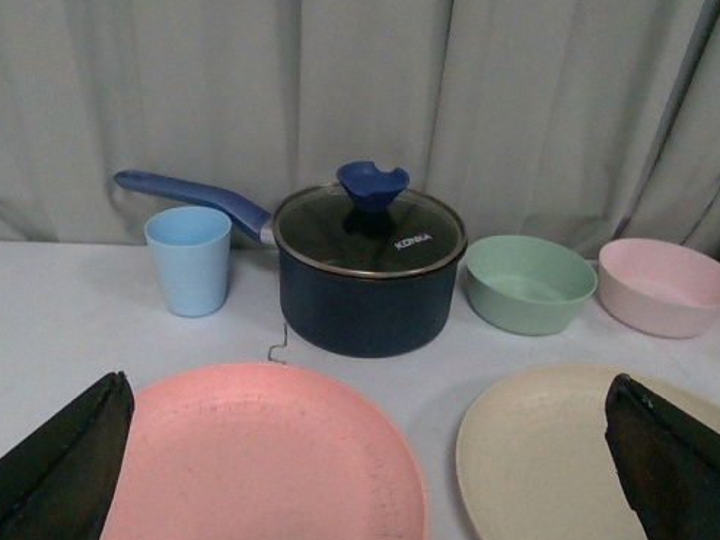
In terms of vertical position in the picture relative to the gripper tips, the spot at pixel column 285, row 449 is further down.
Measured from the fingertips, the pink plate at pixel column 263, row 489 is 310 mm away.
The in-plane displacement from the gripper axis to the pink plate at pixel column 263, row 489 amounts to 36 mm left and 254 mm down.
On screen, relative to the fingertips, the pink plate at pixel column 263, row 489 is lower.
